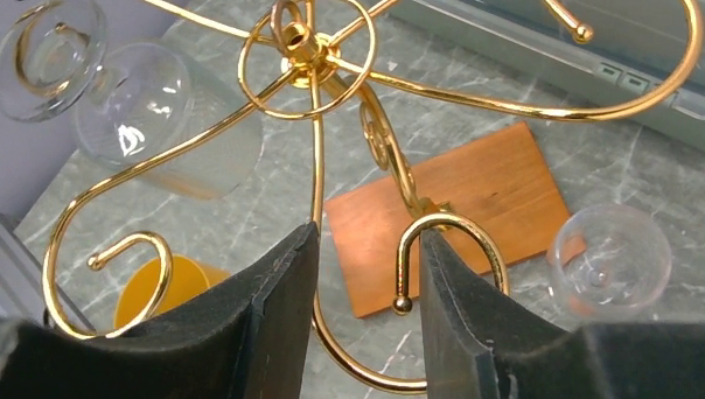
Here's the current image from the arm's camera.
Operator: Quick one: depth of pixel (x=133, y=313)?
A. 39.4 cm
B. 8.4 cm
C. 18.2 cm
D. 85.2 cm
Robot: A
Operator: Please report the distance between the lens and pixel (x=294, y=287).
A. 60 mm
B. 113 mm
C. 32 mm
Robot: B
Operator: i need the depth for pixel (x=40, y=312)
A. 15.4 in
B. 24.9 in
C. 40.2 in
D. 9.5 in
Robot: B
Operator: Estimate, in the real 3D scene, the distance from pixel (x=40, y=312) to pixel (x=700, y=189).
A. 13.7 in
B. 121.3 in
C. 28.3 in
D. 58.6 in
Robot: C
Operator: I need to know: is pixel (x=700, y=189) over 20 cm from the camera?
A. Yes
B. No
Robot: A
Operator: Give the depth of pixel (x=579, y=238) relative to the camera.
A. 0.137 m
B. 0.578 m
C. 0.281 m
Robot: C
